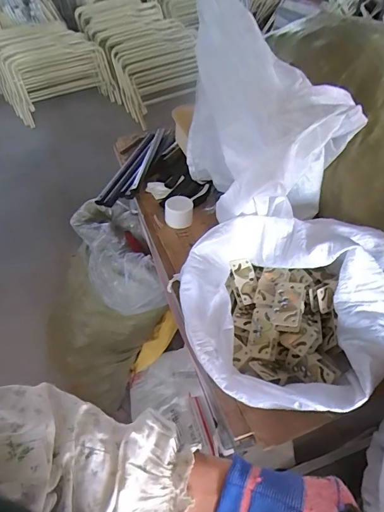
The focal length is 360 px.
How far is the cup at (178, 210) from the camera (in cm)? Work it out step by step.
Edge pixels: (178, 195), (178, 229)
Actual size: about 7.9 cm
Size in the image = 229 - 195 = 34 px
Distance from the camera = focal length * actual size / size in the image = 360 * 7.9 / 34 = 83.6 cm
